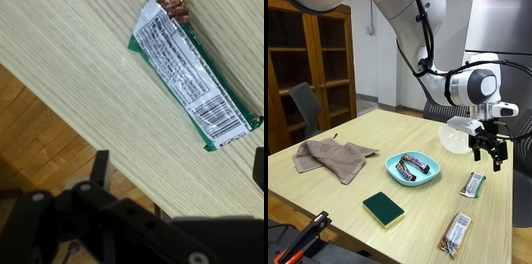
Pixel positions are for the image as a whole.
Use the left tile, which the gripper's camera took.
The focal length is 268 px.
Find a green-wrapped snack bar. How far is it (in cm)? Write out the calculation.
Location: (190, 79)
Endpoints: (139, 15), (238, 138)
Span in pixels = sqrt((238 - 139)^2 + (138 - 15)^2) = 158 px
Physical span ≈ 12.3 cm
Depth = focal length * physical span / span in pixels = 268 * 12.3 / 158 = 20.9 cm
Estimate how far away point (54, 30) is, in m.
0.23
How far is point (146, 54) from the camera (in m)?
0.20
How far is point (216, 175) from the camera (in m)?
0.26
